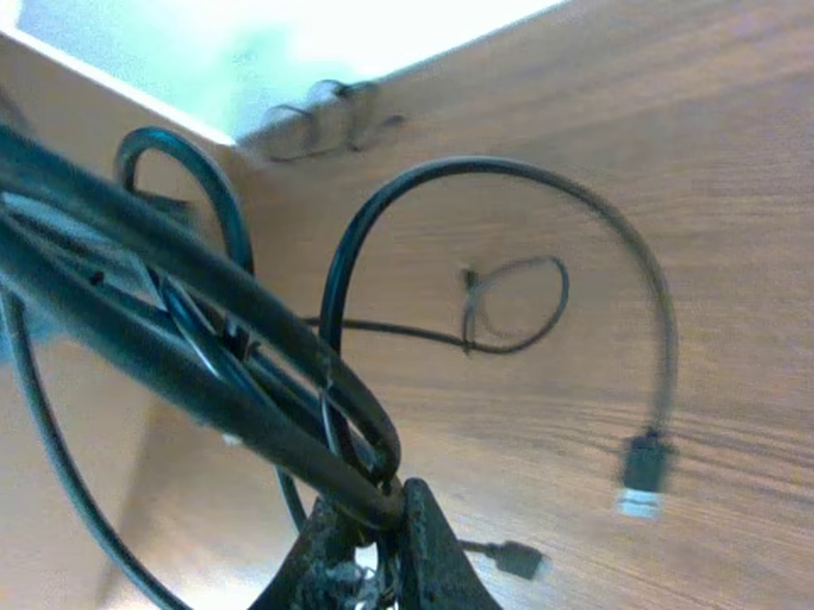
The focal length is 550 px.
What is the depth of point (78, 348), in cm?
84.3
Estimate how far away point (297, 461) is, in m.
0.071
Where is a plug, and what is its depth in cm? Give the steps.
Pixel: (648, 458)
Opposite edges: (634, 515), (654, 431)
Span in the image = √((654 − 634)² + (515 − 431)²) = 86 px
Real span ≈ 5.5 cm
Depth = focal length × real span ÷ span in the image = 550 × 5.5 ÷ 86 = 35.2 cm
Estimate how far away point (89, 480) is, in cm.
85.4
